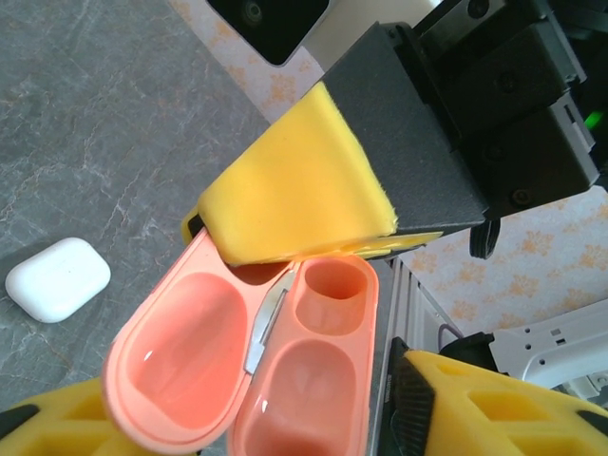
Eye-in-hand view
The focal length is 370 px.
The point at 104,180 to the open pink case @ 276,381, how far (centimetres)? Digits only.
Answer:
32.2
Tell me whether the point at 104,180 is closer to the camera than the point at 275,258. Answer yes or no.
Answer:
no
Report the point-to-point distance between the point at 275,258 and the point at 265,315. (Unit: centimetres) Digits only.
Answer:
1.2
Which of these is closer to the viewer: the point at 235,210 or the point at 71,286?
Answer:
point at 235,210
